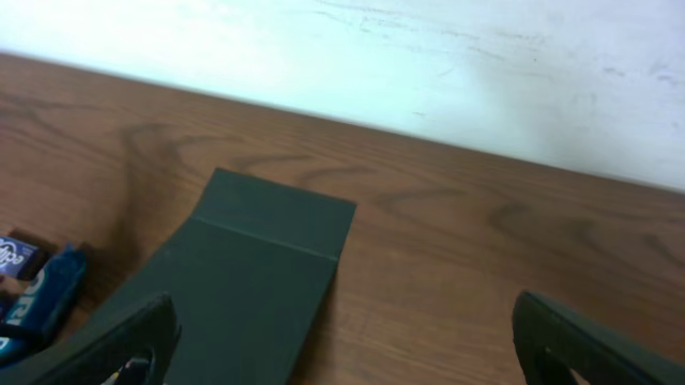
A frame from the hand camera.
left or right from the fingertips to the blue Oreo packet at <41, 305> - left
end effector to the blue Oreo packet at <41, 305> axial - 21 cm
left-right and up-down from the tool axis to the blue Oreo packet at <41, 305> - left by 32 cm / down by 19 cm
